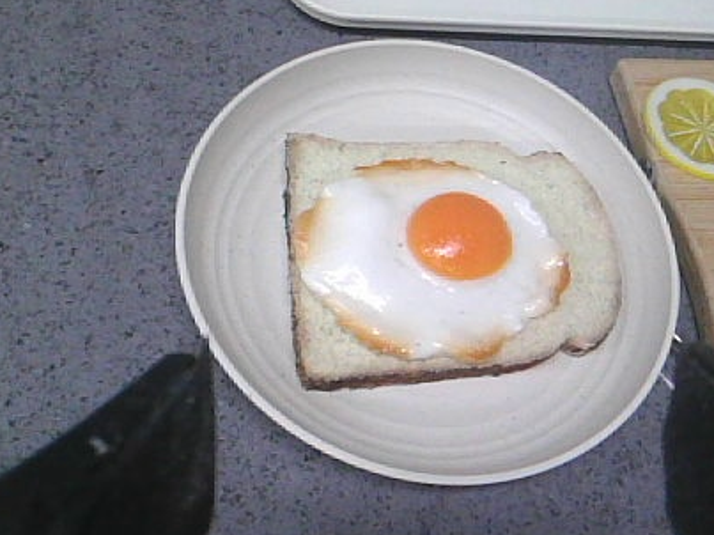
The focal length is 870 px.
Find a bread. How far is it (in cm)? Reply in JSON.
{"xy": [335, 360], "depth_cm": 30.9}
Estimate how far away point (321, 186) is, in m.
0.34
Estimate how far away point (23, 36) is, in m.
0.38
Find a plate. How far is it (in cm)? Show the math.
Location: (512, 426)
Edge pixels: (197, 146), (656, 376)
Size in pixels = sqrt((656 - 197)^2 + (376 - 146)^2) = 513 px
Physical size: about 19.4 cm
Depth = focal length * physical size / size in pixels = 870 * 19.4 / 513 = 32.9 cm
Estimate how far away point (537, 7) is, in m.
0.46
